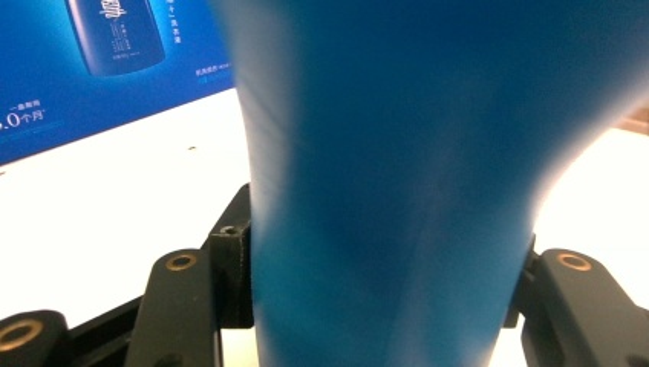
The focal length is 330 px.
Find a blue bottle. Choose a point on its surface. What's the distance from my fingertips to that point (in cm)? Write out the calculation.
Where the fingertips would meet: pixel (350, 202), depth ≈ 11.2 cm
Blue bottle: pixel (115, 28), depth ≈ 27.1 cm
Ahead = object depth - fingertip depth = 27.1 - 11.2 = 15.9 cm
Right of the fingertips ≈ -18.0 cm
Down from the fingertips ≈ -13.4 cm
Total distance = √(ahead² + right² + down²) = √(15.9² + (-18.0)² + (-13.4)²) = 27.5 cm
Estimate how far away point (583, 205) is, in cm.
22.3
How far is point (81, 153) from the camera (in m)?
0.27
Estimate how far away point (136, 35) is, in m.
0.29
